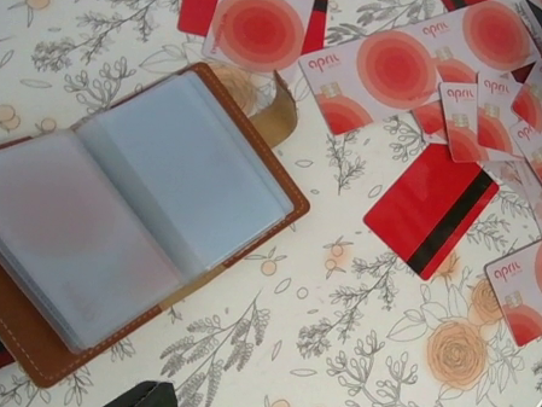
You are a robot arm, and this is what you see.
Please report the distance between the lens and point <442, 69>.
13.1 in
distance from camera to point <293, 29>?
12.7 in
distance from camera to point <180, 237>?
10.7 in
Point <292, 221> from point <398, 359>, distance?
3.9 in
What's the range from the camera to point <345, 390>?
10.9 in
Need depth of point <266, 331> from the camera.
10.9 in
